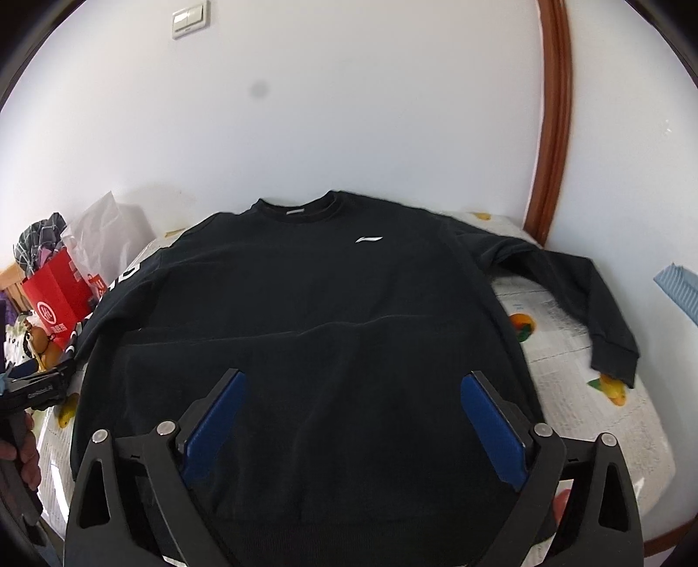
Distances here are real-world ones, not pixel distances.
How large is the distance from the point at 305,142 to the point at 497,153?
1.415 feet

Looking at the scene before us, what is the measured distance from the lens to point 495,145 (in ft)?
1.586

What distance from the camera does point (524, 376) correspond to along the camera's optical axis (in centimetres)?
21.4

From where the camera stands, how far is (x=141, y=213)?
0.522 m

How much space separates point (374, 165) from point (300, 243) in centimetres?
23.9

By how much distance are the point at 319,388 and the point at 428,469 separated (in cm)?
11.7

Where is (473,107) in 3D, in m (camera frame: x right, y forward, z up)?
(0.258, 0.430, 0.408)

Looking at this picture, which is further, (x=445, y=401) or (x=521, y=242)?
(x=521, y=242)

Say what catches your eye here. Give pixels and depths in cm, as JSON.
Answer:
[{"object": "printed tabletop", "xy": [563, 340], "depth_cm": 27.4}, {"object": "black sweatshirt", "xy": [306, 314], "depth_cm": 31.0}]

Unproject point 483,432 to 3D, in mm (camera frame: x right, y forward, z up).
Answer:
(51, 87, -52)

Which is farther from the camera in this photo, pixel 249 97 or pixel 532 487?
pixel 249 97

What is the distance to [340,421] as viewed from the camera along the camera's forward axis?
0.666ft

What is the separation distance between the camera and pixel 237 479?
163 mm

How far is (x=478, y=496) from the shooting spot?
147mm

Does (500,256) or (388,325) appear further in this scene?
(500,256)

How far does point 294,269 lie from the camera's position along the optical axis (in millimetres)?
379

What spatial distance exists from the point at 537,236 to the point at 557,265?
28.8 centimetres

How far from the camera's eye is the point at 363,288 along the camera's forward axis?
0.345 metres
